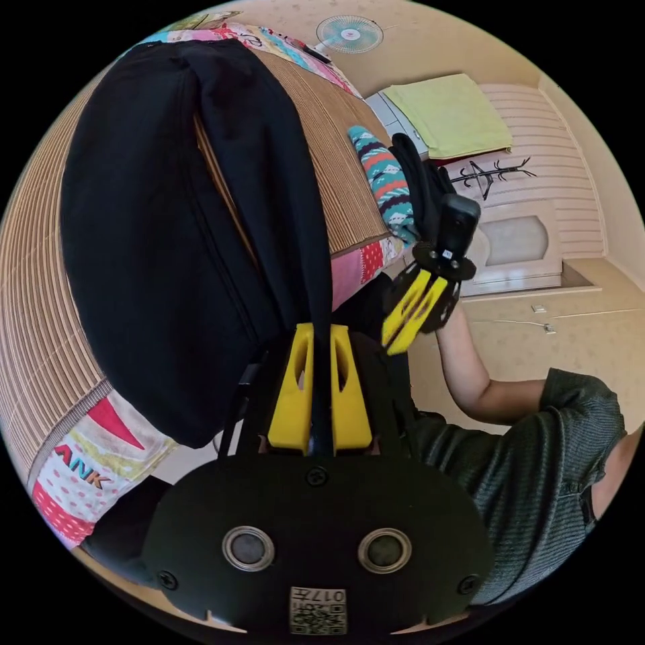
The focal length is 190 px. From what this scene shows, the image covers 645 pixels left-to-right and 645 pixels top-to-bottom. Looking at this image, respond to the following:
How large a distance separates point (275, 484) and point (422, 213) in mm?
631

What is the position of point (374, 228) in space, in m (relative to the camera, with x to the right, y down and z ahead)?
(0.129, -0.261, 0.443)

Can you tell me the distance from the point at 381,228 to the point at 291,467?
56.7cm

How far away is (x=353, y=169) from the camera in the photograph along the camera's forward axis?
0.411 m

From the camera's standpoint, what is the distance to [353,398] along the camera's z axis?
7.7 cm

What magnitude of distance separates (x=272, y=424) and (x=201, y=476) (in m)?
0.033

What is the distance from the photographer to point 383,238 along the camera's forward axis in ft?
1.569

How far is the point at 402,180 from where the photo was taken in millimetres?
426

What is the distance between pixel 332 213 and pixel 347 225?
0.137ft

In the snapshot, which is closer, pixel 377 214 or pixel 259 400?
pixel 259 400

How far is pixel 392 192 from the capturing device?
441 mm

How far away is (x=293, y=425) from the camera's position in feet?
0.218

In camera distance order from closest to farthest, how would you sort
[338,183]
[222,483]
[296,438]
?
1. [222,483]
2. [296,438]
3. [338,183]

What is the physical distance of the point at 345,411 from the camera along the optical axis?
7.2 centimetres

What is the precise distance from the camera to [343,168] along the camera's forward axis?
1.232 ft

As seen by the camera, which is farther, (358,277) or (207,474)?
(358,277)

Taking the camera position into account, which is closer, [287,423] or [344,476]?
[344,476]

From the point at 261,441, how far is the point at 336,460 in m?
0.028

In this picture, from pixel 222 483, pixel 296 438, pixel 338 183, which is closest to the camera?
pixel 222 483

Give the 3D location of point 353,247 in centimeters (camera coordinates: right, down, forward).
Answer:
(5.6, -16.0, 35.2)

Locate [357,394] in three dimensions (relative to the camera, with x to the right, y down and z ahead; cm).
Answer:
(1.4, 2.8, 7.8)

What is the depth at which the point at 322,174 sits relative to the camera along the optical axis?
0.313 metres
